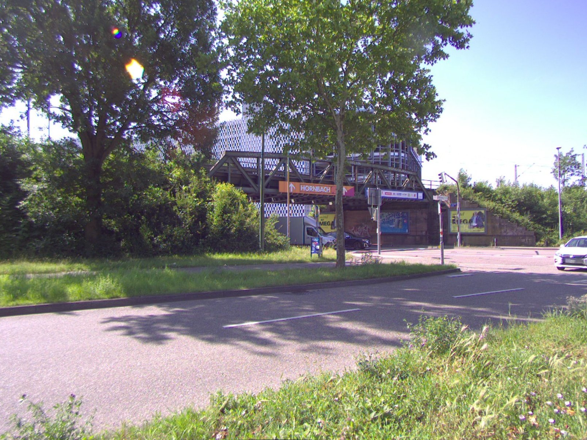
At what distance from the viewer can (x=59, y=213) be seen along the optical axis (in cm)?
1662

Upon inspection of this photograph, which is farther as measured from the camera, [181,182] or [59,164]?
[181,182]

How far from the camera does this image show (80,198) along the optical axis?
62.9 feet

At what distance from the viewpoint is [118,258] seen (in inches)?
687

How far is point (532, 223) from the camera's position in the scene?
4190cm

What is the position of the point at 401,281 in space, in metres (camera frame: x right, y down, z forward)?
(3.44, 1.89, 11.73)

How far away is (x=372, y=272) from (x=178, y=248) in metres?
12.2

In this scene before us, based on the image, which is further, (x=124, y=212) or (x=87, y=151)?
(x=124, y=212)

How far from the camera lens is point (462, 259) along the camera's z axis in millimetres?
21012

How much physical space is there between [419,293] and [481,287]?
2.21 meters

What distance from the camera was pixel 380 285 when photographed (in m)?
10.8

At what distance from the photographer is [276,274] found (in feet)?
38.7

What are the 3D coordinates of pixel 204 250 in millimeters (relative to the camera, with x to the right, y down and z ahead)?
(-5123, 1703, 20443)

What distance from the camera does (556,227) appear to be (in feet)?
132

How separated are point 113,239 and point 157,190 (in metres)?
4.91

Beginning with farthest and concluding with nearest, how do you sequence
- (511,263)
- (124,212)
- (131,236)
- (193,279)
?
(124,212), (131,236), (511,263), (193,279)

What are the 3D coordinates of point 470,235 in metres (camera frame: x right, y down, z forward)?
(20.34, 1.72, 42.66)

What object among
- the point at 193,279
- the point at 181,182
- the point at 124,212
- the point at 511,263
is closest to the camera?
the point at 193,279

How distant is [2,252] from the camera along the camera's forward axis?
16.2m

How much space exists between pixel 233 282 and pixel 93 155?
13021mm

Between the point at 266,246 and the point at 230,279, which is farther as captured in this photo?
the point at 266,246

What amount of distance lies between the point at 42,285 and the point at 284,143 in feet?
31.4

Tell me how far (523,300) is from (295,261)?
1060 centimetres
